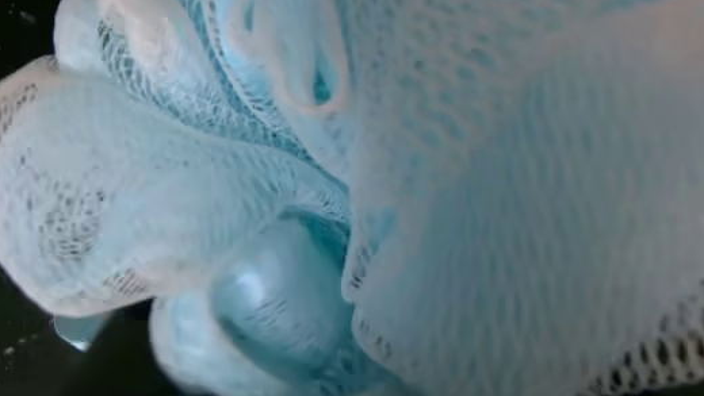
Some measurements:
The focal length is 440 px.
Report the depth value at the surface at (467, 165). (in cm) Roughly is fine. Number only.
6
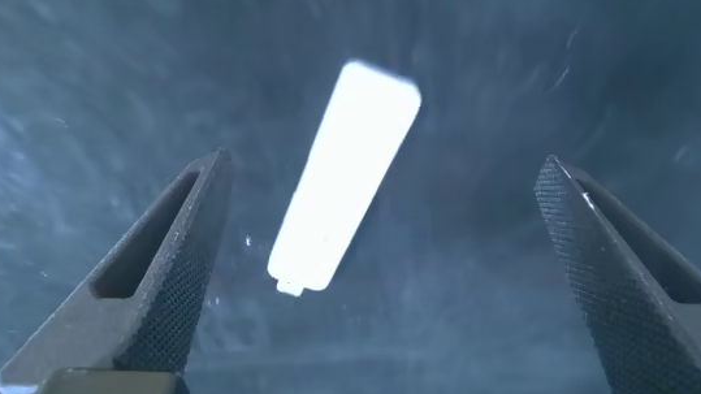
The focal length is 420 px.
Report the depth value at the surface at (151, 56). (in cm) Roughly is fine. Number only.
18
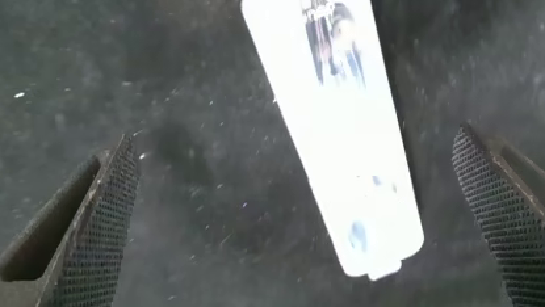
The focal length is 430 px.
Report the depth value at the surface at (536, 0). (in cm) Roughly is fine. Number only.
15
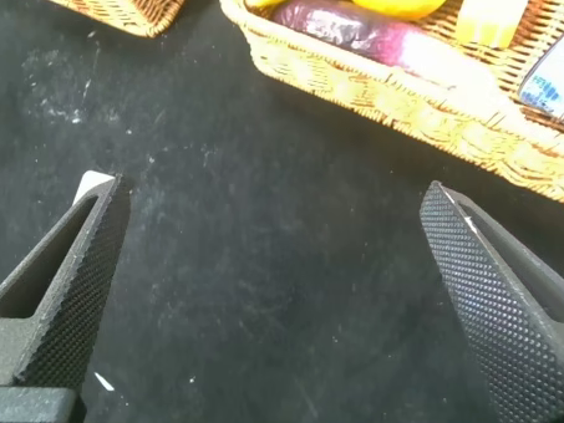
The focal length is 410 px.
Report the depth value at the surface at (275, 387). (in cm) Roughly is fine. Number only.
26
